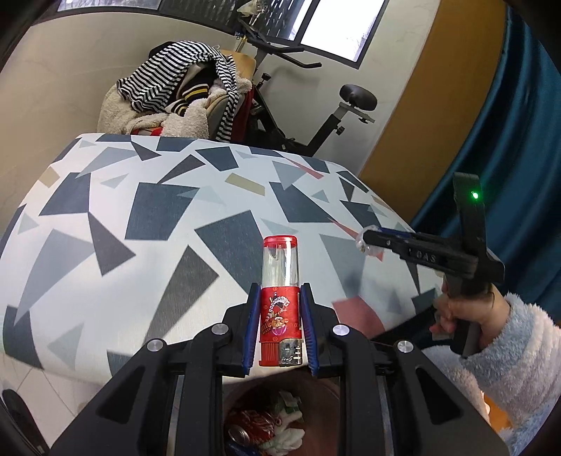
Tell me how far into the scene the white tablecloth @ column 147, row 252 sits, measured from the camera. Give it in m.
approximately 0.234 meters
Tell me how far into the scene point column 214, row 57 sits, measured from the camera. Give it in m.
approximately 0.612 meters
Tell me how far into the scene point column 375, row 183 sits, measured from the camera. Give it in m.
approximately 0.776 meters
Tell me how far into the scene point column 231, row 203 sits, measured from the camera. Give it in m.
approximately 0.368 meters
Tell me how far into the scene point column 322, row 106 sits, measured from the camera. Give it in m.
approximately 1.176 meters
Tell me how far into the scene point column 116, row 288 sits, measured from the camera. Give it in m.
approximately 0.183 meters
